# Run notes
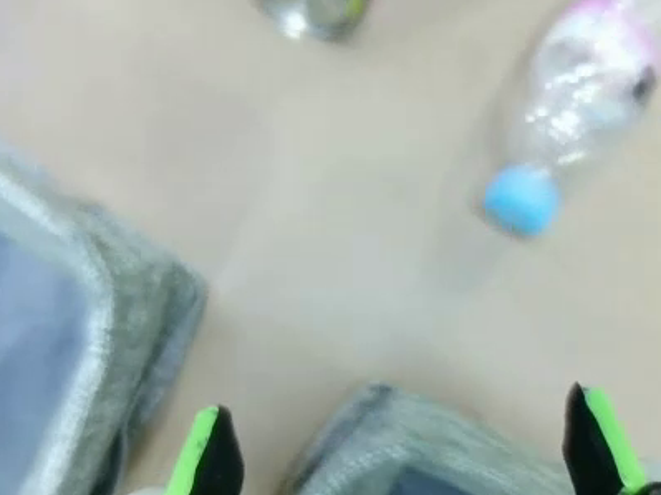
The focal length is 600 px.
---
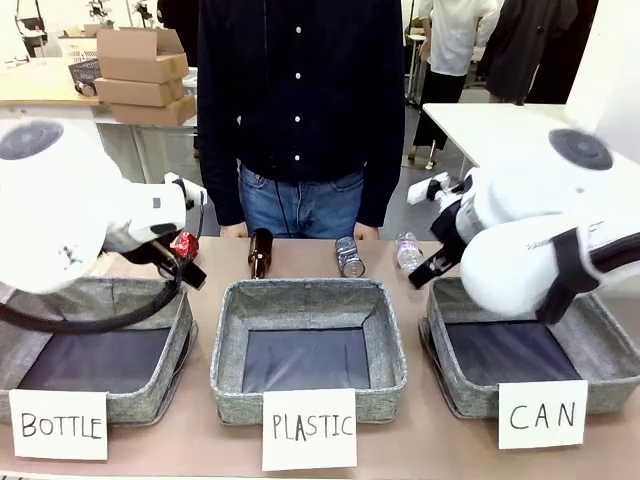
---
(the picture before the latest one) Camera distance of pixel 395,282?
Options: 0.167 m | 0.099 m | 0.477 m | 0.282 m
0.282 m
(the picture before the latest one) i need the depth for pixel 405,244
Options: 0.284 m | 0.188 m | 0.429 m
0.284 m
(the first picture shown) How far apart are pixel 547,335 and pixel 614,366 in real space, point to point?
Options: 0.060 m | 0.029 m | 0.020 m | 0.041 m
0.041 m
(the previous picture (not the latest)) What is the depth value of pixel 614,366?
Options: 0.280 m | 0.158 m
0.280 m
